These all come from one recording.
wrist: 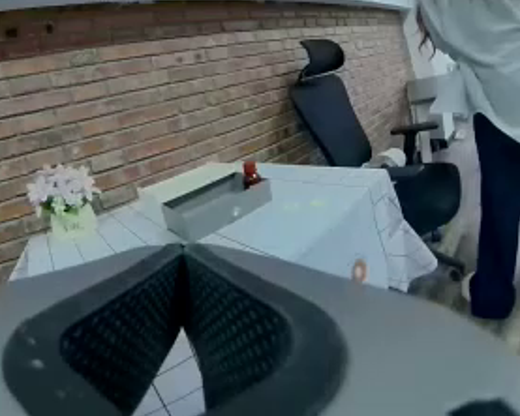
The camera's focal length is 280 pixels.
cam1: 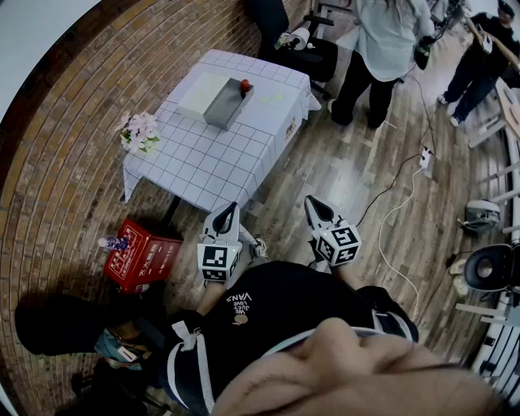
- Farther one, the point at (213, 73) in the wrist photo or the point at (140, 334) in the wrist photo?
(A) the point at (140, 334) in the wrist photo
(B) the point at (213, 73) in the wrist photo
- (B)
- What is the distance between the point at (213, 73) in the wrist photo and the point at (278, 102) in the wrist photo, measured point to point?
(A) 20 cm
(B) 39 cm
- (B)
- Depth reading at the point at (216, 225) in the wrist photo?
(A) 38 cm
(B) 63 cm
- (B)
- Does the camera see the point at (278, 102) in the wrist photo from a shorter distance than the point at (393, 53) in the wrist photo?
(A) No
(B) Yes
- (B)
